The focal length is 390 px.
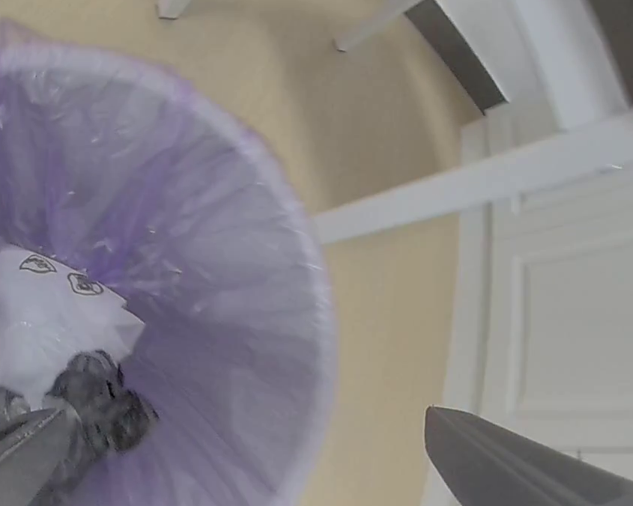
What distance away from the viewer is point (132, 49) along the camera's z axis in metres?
0.39

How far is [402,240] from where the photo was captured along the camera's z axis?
0.74m

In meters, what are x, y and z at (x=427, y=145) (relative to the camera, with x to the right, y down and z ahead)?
(0.270, -0.251, 0.910)

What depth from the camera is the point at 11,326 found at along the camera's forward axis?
15.2 centimetres

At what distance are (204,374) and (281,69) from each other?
51.9 cm

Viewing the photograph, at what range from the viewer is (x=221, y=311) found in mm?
209

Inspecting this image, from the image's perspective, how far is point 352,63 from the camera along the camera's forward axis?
0.74 meters

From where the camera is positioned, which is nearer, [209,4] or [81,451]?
[81,451]

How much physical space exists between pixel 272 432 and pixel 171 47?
0.46 meters

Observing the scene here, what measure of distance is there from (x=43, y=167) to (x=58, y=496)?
16.4 centimetres

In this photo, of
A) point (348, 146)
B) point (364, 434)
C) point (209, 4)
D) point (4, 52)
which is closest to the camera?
point (4, 52)

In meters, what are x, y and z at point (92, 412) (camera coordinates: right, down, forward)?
(-0.101, 0.077, 0.156)

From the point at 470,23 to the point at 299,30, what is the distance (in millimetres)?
600

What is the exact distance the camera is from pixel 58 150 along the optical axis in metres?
0.15

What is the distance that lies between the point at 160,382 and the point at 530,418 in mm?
610

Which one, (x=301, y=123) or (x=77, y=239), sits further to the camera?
(x=301, y=123)

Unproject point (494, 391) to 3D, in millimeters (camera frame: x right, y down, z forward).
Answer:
(314, 238, 649)

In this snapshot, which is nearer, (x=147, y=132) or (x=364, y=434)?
(x=147, y=132)

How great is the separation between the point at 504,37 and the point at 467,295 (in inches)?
28.76

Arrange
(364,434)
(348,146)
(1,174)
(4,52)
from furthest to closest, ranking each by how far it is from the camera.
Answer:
(348,146), (364,434), (1,174), (4,52)

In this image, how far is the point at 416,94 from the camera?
930mm

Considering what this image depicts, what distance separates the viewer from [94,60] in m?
0.13

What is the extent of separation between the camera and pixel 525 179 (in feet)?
0.71
